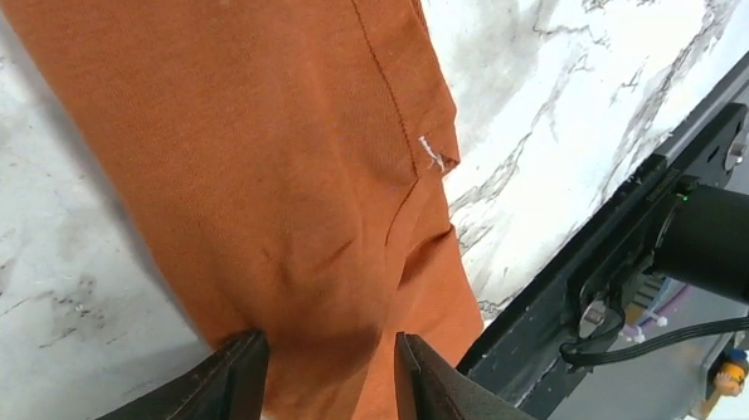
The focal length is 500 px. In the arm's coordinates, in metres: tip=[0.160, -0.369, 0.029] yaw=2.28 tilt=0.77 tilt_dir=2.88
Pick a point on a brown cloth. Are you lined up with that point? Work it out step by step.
Brown cloth: at (266, 118)
Where the gripper would land, going straight down: (316, 336)
Error right in the image ≈ -0.013 m
Error up in the image ≈ 0.066 m
Image right, in the arm's axes = (cos(yaw), sin(yaw)) = (cos(2.28), sin(2.28)) = (-0.651, 0.759)
Image up, in the arm's axes = (-sin(yaw), cos(yaw)) = (-0.759, -0.651)
Move = error right × image right + error up × image up = -0.013 × (-0.651, 0.759) + 0.066 × (-0.759, -0.651) = (-0.042, -0.053) m
Goal = tip + move = (0.160, -0.369) + (-0.042, -0.053) = (0.118, -0.422) m
Distance to move = √((-0.042)² + (-0.053)²) = 0.068 m
Lined up (within 0.02 m)? 0.068 ≥ 0.02, so no
